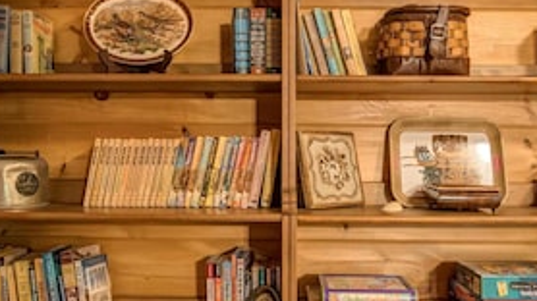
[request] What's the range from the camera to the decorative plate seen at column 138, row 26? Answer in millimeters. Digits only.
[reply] 1688
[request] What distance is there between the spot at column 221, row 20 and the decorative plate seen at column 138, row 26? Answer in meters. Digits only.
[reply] 0.237
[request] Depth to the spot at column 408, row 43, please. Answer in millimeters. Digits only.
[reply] 1626
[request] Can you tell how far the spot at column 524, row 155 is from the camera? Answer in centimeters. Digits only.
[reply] 182.8
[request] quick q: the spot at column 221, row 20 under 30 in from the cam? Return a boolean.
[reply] false
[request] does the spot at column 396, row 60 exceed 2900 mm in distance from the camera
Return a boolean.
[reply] false
